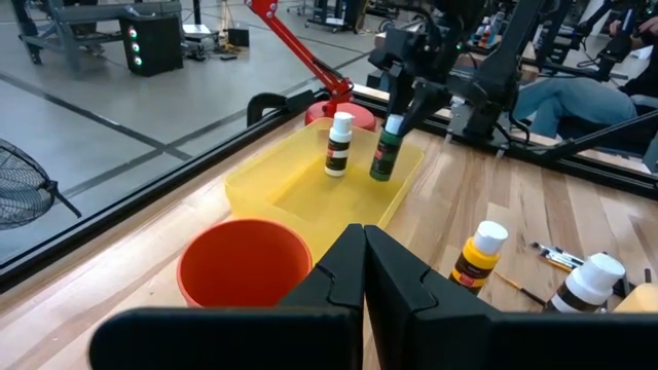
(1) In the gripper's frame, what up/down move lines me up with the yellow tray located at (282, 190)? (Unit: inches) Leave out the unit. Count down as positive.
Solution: +4.6
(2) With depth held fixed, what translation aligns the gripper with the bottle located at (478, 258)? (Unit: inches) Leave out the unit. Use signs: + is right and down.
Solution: +5.2, +4.7
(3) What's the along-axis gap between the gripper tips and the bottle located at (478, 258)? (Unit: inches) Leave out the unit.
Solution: 7.3
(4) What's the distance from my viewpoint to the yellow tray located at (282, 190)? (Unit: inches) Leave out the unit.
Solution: 19.4
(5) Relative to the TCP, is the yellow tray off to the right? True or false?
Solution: False
